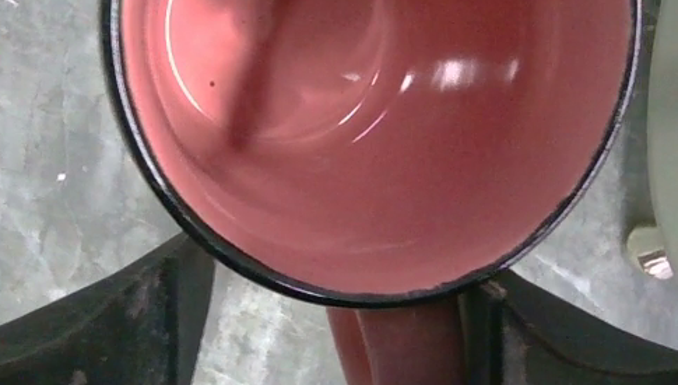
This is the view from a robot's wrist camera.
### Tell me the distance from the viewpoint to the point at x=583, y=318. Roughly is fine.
0.09 m

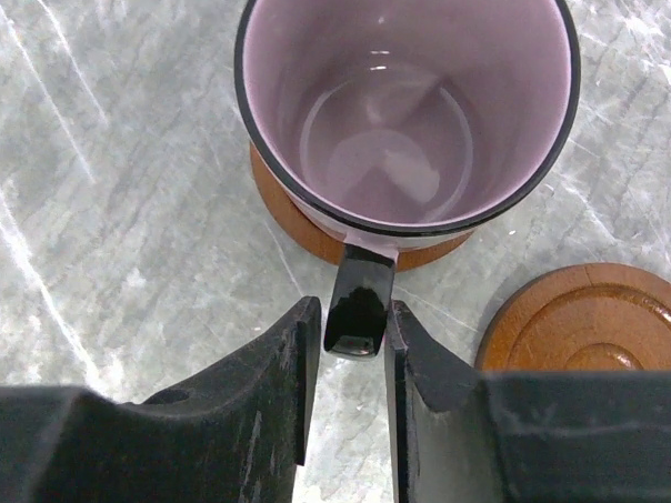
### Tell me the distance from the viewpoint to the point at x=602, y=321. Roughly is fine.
0.20 m

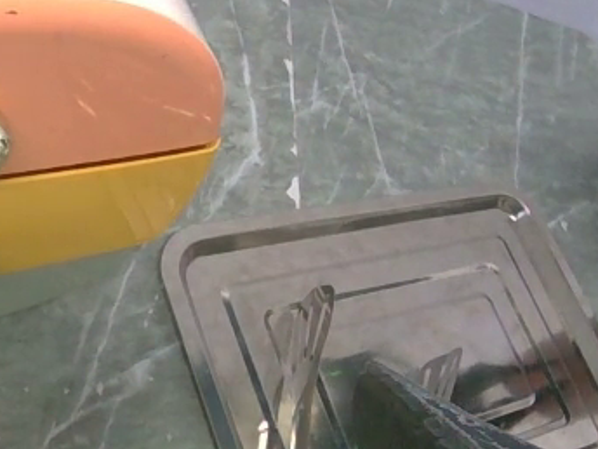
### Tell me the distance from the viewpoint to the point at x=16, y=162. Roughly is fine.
0.25 m

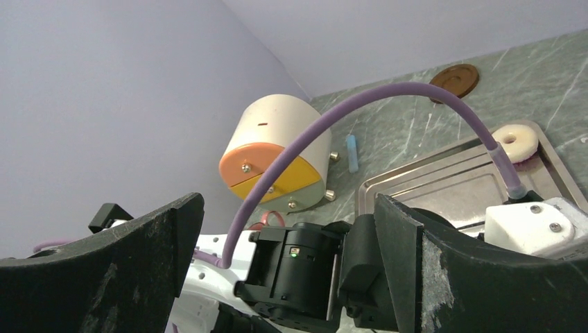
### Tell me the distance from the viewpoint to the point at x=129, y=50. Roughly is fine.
0.76 m

